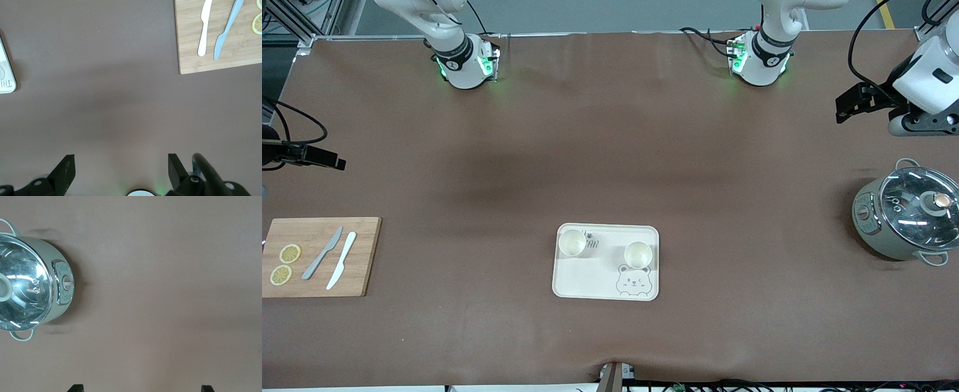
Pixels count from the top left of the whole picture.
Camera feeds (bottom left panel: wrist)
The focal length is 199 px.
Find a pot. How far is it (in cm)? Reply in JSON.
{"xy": [25, 296], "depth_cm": 57.2}
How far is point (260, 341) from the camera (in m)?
0.635
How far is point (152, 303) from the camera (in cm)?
62.2
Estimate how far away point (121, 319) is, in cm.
64.2
